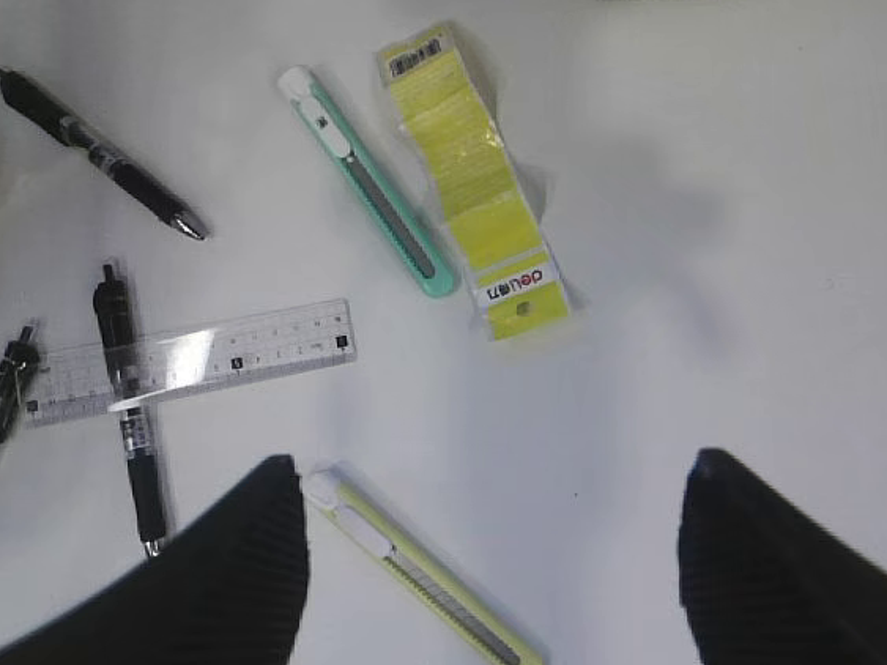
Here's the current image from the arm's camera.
| sideways alignment to the black pen near column 21, row 90 | left 8.9 inches |
| left-right and up-down from the tool axis to the long yellow utility knife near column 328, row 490 | left 2.6 inches, down 5.4 inches |
| the long yellow utility knife forward distance from tips along the approach axis | 7.0 inches |
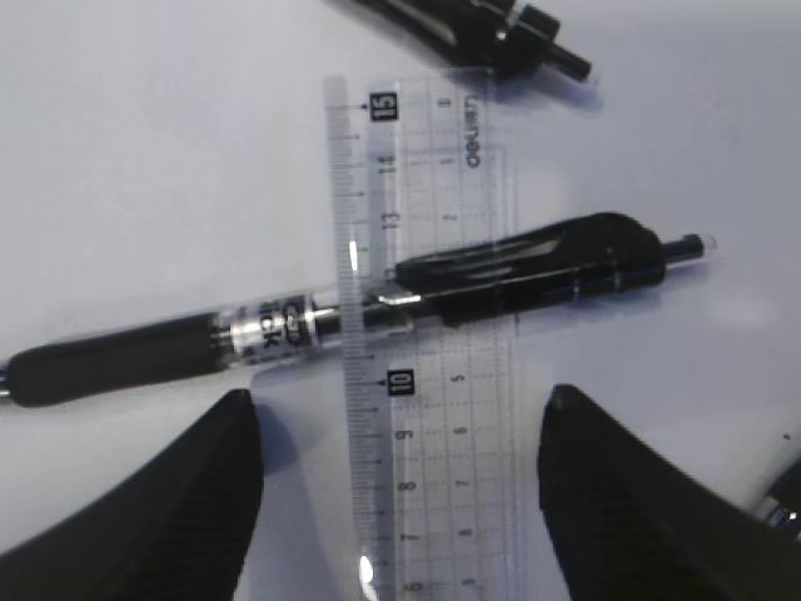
| sideways alignment to the pen near column 602, row 253 | right 1.5 inches |
| the pen near column 602, row 253 forward distance from tips along the approach axis | 0.3 inches |
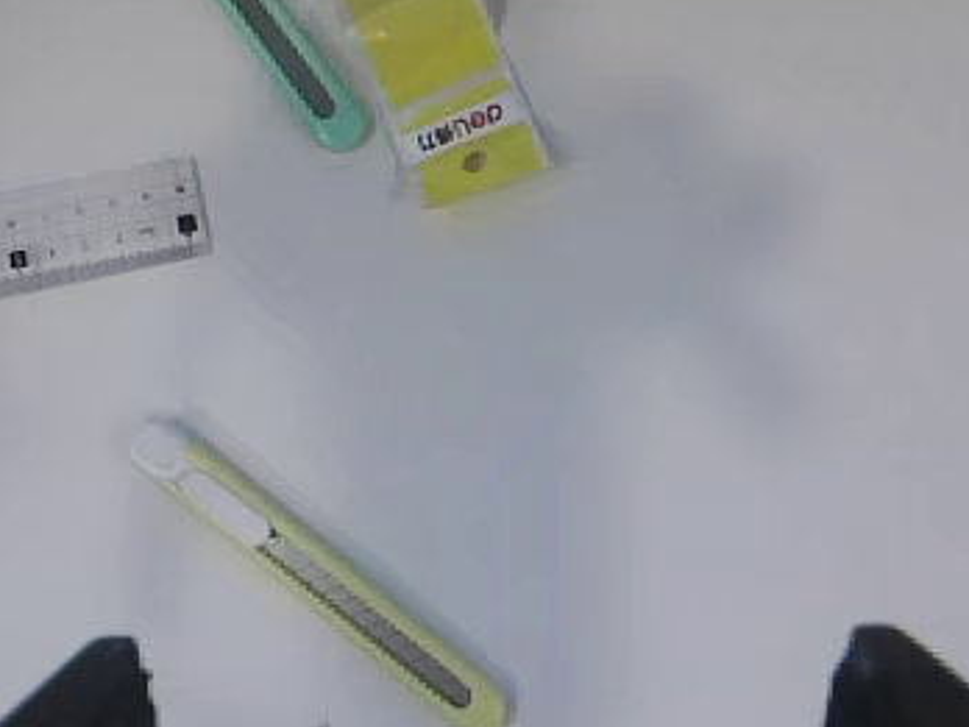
| sideways alignment to the teal knife near column 329, row 104 | left 1.5 inches |
| the teal knife near column 329, row 104 forward distance from tips along the approach axis | 11.3 inches |
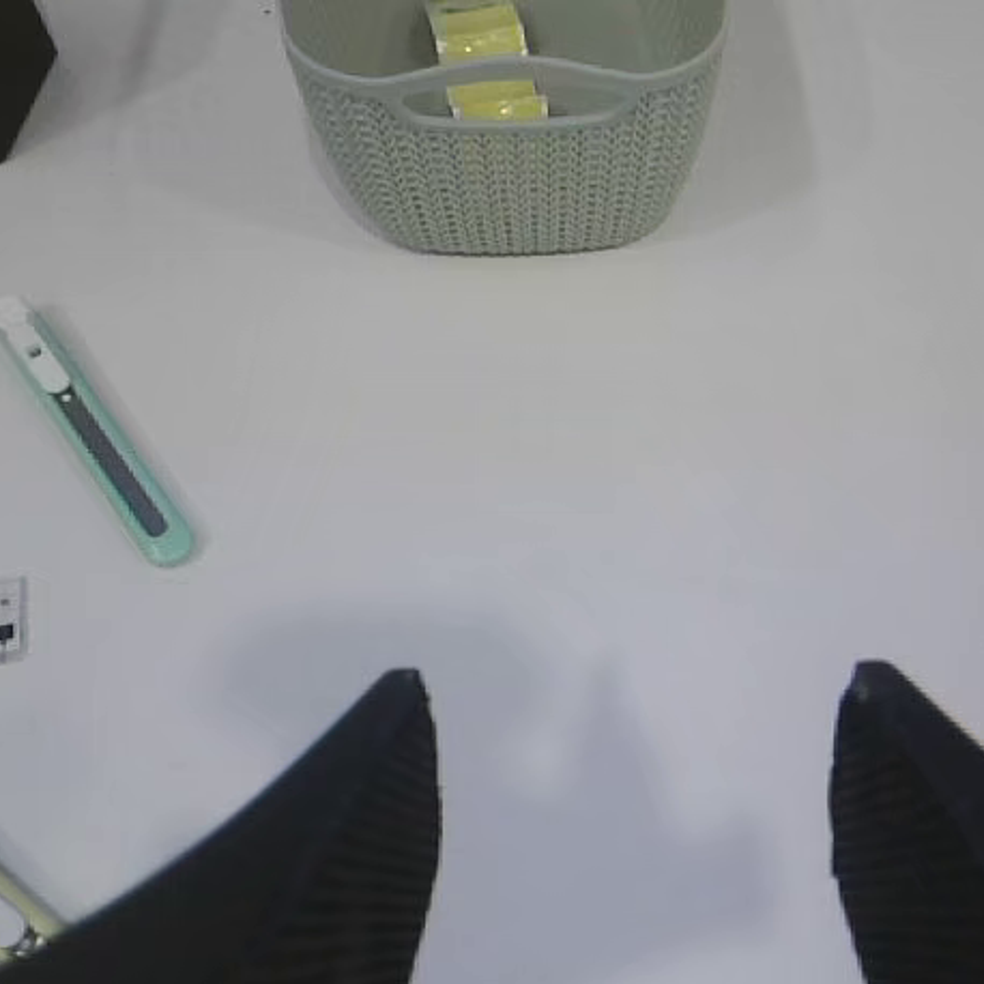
| sideways alignment to the teal-green utility knife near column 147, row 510 | left 6.0 inches |
| the basket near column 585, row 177 forward distance from tips along the approach axis | 11.1 inches |
